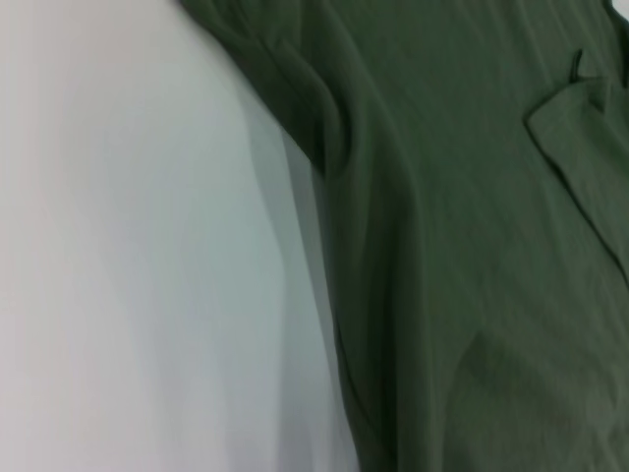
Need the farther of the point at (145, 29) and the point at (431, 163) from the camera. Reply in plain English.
The point at (431, 163) is the farther one.
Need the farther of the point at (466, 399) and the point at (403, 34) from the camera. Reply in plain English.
The point at (403, 34) is the farther one.
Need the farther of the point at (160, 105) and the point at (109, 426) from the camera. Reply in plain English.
The point at (160, 105) is the farther one.
